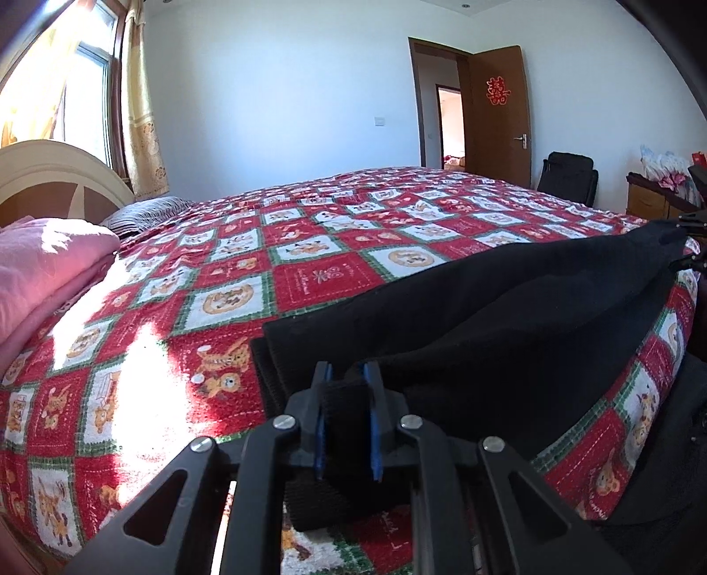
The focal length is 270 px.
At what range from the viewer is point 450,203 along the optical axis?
55.8 cm

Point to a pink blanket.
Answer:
[40, 270]

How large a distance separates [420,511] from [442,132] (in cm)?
513.2

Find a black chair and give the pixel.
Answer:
(568, 177)

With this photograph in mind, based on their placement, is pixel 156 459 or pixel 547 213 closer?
pixel 156 459

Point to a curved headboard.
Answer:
(53, 177)

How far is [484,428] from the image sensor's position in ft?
0.338

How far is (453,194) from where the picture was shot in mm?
628

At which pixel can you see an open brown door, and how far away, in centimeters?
(499,115), 197.7 centimeters

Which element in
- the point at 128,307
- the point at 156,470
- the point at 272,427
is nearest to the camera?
the point at 272,427

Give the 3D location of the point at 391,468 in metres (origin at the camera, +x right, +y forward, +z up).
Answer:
(0.012, 0.062, -0.045)

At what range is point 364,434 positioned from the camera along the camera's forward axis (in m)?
0.089

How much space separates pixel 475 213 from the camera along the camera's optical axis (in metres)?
0.467

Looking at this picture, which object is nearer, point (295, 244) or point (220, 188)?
point (295, 244)

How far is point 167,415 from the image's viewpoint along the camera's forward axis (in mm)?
134

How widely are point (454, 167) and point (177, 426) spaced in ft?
16.952

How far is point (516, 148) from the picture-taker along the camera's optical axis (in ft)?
6.520

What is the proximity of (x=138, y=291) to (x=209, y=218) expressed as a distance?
1.637 ft

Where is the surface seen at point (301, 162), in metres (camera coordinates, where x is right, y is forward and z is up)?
(-0.389, 2.138, 1.224)

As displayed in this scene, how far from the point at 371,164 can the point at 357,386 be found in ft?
8.570

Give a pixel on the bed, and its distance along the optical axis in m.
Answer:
(318, 248), 0.337 m

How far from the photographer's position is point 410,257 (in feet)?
0.950

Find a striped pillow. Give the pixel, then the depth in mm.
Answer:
(142, 217), 835 mm
